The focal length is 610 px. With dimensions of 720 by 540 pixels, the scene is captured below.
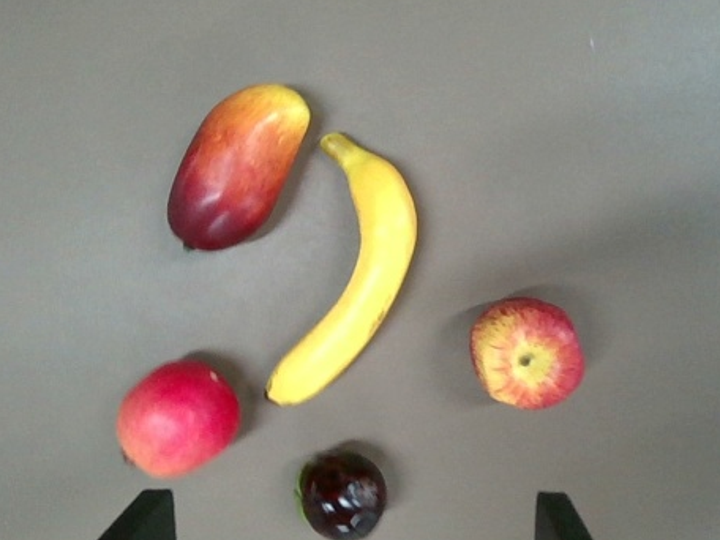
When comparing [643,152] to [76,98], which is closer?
[643,152]

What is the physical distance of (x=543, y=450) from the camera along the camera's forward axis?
436mm

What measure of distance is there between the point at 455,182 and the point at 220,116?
0.161m

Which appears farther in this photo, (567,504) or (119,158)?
(119,158)

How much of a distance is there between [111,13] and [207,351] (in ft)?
0.810

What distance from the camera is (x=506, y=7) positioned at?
0.408 meters

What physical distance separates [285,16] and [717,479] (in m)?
0.449

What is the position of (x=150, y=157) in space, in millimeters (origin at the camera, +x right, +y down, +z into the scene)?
(-149, -80, 447)

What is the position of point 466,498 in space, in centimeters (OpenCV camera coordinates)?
(8.0, 17.0, 44.6)

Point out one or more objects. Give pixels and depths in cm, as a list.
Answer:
- banana (357, 286): 40.2 cm
- streaked apple (528, 356): 36.8 cm
- red-yellow mango (237, 165): 38.4 cm
- plain red apple (177, 417): 40.2 cm
- small dark red fruit (343, 495): 40.6 cm

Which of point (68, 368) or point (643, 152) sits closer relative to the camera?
point (643, 152)

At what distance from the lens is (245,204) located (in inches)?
15.42

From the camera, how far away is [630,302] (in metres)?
0.417

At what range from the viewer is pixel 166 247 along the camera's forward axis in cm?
45.3

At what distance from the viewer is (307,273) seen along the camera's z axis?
1.455 feet

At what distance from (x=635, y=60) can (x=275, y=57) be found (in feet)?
0.797

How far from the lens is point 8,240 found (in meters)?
0.466

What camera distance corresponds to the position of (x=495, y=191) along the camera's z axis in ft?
1.382
